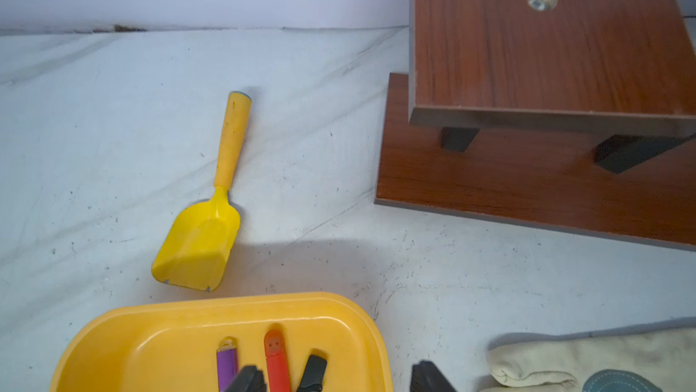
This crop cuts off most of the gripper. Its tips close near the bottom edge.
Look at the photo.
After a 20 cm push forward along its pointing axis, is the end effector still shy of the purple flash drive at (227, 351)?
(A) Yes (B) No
B
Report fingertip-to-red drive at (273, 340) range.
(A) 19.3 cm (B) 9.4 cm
A
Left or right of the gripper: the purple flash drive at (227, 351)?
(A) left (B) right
A
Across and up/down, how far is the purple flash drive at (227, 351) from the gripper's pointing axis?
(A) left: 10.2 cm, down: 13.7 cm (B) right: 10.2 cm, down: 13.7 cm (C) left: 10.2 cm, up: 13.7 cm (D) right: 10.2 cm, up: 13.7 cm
A
